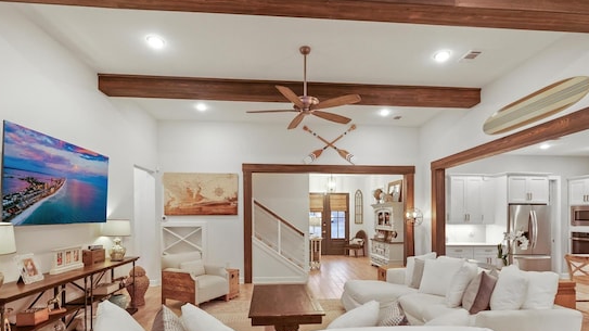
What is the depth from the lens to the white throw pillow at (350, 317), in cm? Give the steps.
Opposite edges: (328, 325), (378, 321)
Actual size parallel to the image plane ≈ 27.4 cm
Apparent size = sqrt((378 - 328)^2 + (325 - 321)^2) = 50 px
Focal length ≈ 350 px
Depth = focal length * actual size / apparent size = 350 * 27.4 / 50 = 191.8 cm
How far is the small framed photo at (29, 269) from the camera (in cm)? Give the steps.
Opposite edges: (30, 253), (30, 283)
Actual size parallel to the image plane ≈ 27.0 cm
Apparent size = 283 - 253 = 30 px
Depth = focal length * actual size / apparent size = 350 * 27.0 / 30 = 315.0 cm
